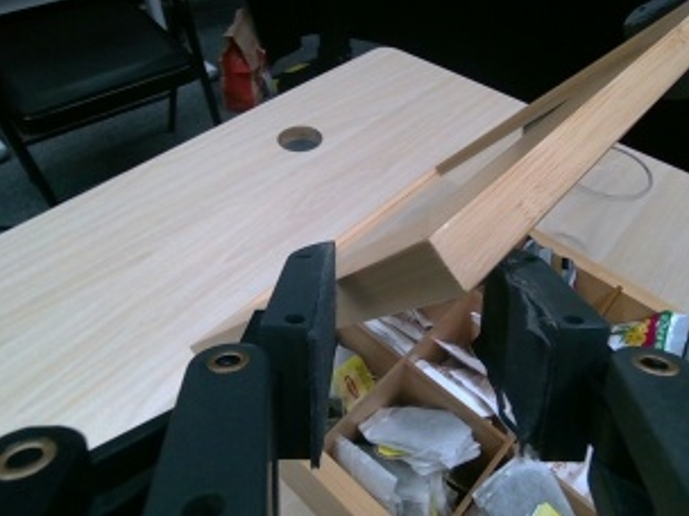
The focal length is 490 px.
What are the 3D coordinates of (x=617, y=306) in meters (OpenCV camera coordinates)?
(0.180, 0.032, 0.314)

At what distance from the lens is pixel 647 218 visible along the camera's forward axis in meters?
0.460

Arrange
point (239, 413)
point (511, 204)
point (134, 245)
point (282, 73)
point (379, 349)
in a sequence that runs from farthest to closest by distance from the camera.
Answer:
1. point (282, 73)
2. point (134, 245)
3. point (379, 349)
4. point (511, 204)
5. point (239, 413)

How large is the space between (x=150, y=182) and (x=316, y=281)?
454 millimetres

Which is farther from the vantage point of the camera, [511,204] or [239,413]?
[511,204]

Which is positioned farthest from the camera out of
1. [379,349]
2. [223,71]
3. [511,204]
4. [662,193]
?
[223,71]

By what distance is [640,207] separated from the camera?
471mm

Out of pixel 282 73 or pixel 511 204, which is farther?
pixel 282 73

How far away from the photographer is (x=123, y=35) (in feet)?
3.814

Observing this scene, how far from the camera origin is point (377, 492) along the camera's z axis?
233 mm

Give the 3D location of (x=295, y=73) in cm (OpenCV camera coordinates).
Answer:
(-17.3, -66.1, 177.3)

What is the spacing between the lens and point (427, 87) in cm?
62.2

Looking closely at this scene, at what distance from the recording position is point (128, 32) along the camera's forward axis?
116.9cm

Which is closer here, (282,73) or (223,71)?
(223,71)

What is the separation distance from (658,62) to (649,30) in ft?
0.382

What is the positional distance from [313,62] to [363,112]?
4.240 ft

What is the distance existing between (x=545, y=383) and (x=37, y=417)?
0.361m

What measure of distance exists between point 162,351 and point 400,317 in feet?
0.591

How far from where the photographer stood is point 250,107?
166.4cm

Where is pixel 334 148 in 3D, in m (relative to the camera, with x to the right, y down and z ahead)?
(-0.011, -0.119, 0.536)

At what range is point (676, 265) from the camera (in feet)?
1.379

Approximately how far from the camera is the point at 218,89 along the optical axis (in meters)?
1.724

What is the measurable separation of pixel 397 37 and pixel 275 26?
0.422 metres
